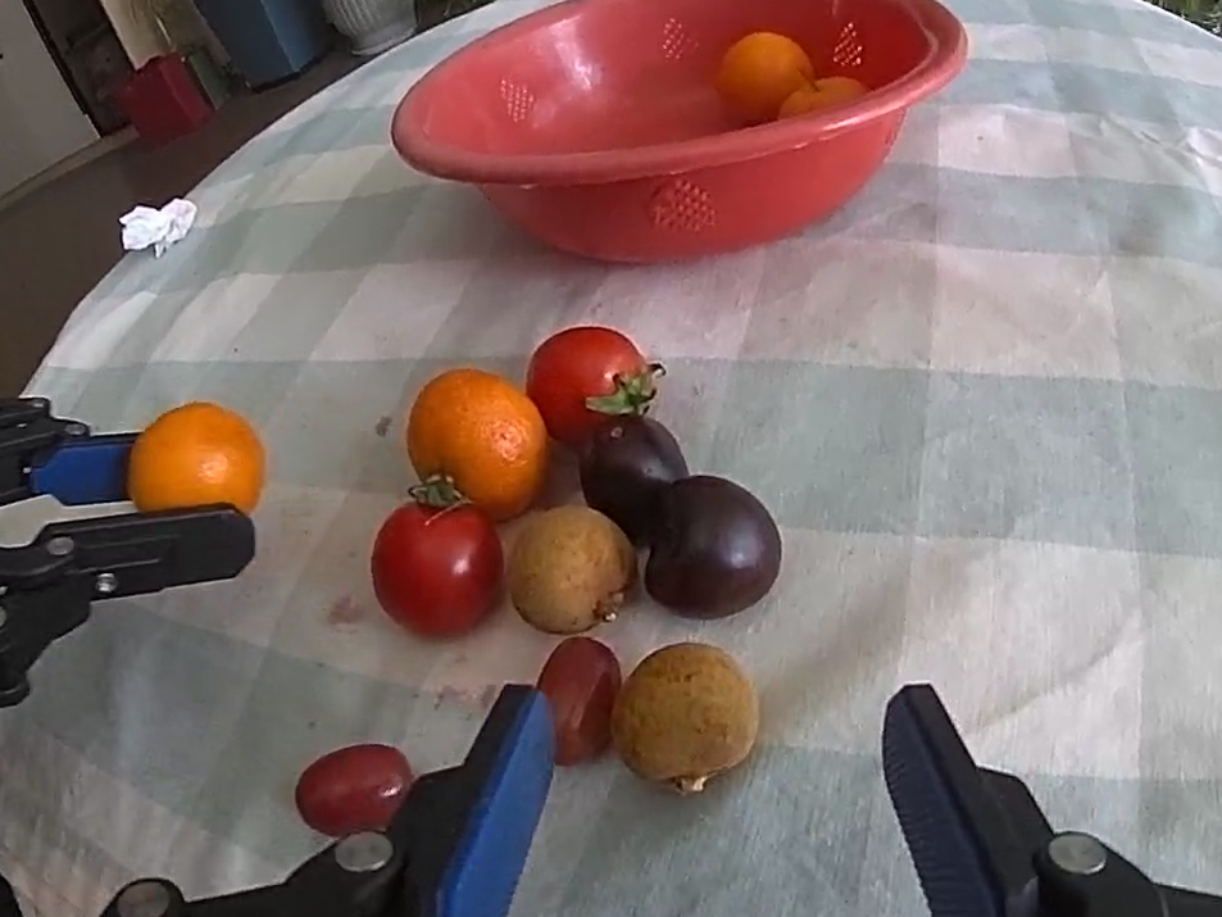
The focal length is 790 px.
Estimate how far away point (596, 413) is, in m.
0.191
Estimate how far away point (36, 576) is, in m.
0.106
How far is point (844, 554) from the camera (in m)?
0.177
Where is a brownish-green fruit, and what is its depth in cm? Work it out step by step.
Position in the image: (684, 721)
Edge pixels: (621, 757), (746, 675)
Size in the image = √((746 − 621)² + (757 − 675)²) = 149 px
Actual size ≈ 2.9 cm
Distance from the camera = focal length × actual size ÷ size in the image = 790 × 2.9 ÷ 149 = 15.4 cm
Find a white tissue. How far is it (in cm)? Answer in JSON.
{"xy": [149, 228], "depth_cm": 35.6}
